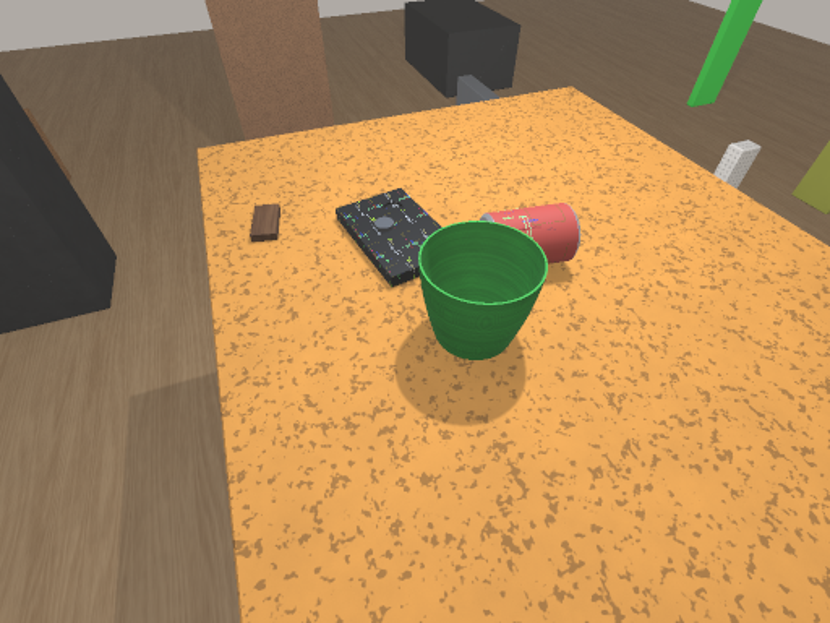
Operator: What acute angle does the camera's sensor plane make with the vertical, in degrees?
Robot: 47°
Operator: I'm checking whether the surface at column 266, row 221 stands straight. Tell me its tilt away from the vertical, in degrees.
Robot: 90°
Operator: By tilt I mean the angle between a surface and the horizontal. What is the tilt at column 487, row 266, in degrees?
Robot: 79°
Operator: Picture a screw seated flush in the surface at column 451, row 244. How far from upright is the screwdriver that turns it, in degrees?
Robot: 84°
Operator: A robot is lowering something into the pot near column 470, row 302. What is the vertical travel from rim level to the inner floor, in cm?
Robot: 10 cm
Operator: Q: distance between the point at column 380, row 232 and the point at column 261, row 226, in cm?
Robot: 17 cm
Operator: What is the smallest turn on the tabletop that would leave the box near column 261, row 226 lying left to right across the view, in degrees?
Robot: 82°
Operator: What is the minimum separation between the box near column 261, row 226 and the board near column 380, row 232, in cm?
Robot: 8 cm
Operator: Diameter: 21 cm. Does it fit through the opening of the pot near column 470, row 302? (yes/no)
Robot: no
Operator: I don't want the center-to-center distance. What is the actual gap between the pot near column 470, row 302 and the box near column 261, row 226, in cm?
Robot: 25 cm
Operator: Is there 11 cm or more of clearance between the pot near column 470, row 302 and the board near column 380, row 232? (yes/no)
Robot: no
